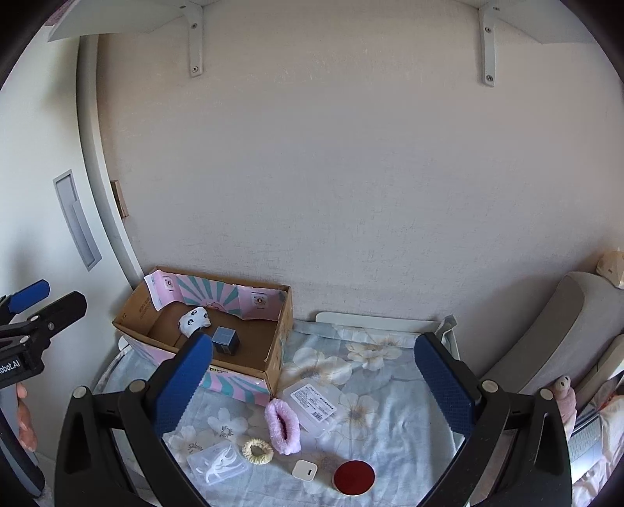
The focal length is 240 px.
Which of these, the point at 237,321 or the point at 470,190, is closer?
the point at 470,190

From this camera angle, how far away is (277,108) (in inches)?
10.54

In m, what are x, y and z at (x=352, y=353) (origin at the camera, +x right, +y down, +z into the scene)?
(0.082, 0.185, 0.449)

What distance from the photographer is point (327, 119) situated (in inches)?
10.54

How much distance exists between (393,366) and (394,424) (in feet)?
0.40

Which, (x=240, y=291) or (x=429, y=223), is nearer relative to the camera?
(x=429, y=223)

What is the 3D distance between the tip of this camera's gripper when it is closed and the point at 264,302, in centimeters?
34.3

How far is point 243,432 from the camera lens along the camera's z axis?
1.010 feet

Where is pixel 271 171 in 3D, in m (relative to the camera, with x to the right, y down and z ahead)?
(-0.056, -0.125, 0.316)

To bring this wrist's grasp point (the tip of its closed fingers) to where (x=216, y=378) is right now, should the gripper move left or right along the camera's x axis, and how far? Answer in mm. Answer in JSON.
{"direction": "left", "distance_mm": 151}

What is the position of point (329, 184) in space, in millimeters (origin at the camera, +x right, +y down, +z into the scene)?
(25, -104, 316)

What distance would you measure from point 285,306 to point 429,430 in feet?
1.13

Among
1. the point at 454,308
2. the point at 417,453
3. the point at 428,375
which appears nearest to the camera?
the point at 428,375

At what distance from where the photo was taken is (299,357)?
44.3 centimetres

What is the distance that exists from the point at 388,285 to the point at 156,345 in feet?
1.35

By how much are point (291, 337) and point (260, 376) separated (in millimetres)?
184

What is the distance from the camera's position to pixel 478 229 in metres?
0.30

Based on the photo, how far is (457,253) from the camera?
32.9 centimetres

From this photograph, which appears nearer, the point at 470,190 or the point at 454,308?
the point at 470,190

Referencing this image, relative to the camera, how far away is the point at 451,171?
0.27m

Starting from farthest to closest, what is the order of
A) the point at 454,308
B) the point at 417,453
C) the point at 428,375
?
the point at 454,308, the point at 417,453, the point at 428,375

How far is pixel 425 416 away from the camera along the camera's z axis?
0.32 metres

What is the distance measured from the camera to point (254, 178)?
32.4 cm

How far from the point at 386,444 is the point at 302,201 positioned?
1.345 feet

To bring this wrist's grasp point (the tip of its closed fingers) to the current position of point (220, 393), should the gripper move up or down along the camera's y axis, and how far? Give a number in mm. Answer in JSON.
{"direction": "down", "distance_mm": 204}

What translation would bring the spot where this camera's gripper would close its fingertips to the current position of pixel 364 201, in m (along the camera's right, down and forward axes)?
(0.073, -0.119, 0.191)

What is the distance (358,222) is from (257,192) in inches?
6.02
